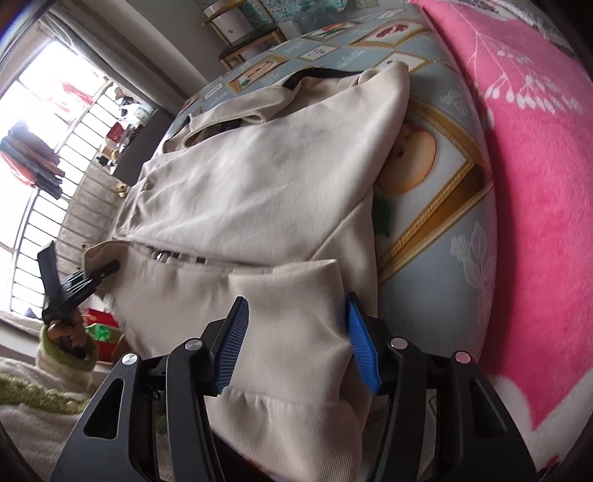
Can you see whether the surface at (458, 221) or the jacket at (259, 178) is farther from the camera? the jacket at (259, 178)
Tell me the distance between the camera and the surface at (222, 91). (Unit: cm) 41.0 cm
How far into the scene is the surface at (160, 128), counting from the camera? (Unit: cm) 120.9 cm
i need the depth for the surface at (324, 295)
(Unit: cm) 11.6 cm
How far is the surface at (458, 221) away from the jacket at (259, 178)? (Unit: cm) 15.4 cm
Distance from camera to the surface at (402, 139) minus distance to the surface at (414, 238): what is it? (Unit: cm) 2.6 cm
